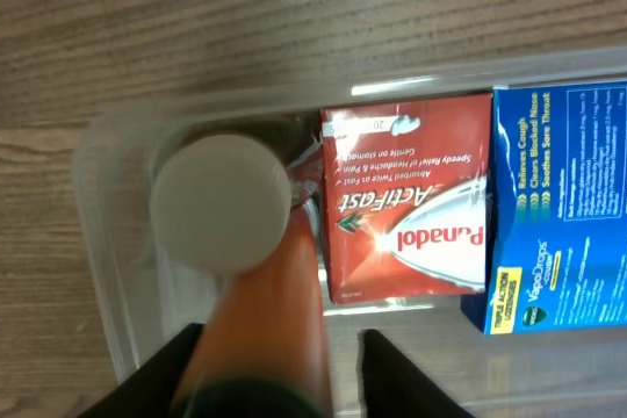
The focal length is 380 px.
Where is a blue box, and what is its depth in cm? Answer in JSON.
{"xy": [571, 280], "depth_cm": 16.7}
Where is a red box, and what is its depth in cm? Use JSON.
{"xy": [405, 150], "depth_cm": 15.5}
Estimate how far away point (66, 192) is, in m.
0.196
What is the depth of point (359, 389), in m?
0.231
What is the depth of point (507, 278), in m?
0.167
